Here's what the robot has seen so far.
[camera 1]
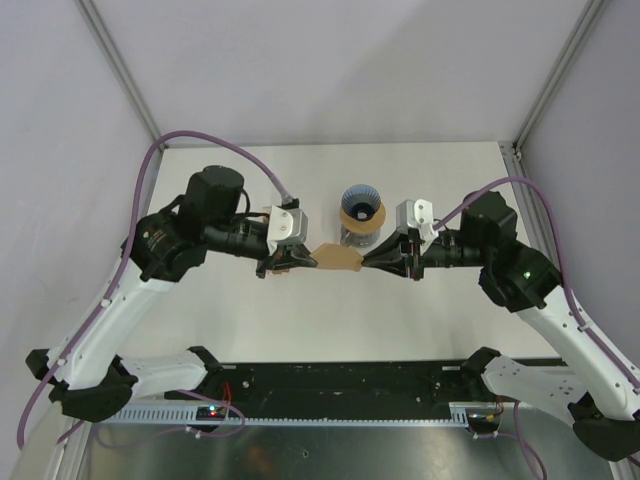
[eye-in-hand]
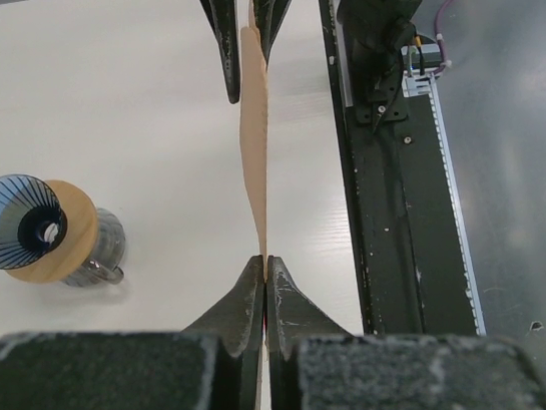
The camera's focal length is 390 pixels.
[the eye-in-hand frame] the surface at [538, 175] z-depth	50.2 cm
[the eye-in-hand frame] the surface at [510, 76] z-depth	55.0 cm
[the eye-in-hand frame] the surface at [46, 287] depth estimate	52.9 cm
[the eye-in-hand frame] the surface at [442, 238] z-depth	49.0 cm
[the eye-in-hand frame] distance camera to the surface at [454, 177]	51.4 cm
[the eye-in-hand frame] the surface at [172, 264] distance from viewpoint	52.0 cm
